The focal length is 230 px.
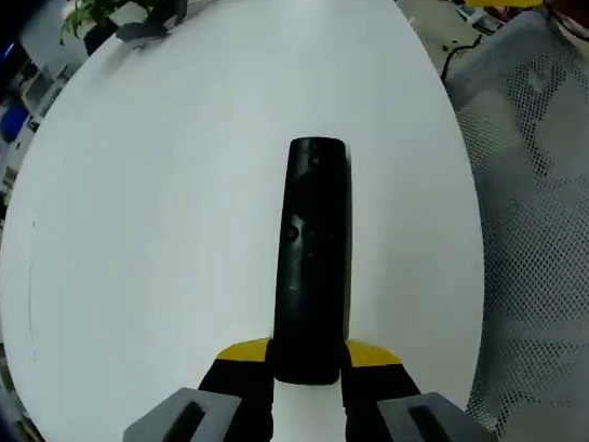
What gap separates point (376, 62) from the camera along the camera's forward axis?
0.189m

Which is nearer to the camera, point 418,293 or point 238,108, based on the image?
point 418,293

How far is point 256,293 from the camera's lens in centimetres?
13.5

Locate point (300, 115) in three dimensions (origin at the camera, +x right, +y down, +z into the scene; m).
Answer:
(0.004, -0.086, 0.172)

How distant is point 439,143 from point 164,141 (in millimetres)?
242

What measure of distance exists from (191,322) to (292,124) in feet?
0.534

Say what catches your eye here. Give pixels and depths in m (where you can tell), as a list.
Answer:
- white table (170, 219): 0.156 m
- mesh office chair (559, 229)
- long black remote control (312, 258): 0.118 m

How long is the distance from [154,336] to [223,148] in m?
0.155

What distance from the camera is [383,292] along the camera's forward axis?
127 millimetres

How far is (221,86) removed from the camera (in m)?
0.195

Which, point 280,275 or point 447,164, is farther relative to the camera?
point 447,164

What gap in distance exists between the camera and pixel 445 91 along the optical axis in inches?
6.69

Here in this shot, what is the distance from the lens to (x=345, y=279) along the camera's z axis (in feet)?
0.388

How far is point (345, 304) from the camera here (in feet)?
0.377

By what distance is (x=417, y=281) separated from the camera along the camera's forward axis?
4.96 inches

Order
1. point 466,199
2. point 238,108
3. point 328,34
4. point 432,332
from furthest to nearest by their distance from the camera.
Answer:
point 328,34 → point 238,108 → point 466,199 → point 432,332

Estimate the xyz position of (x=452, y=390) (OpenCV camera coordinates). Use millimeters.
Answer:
(109, 120, 98)

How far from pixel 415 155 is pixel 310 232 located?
104 millimetres
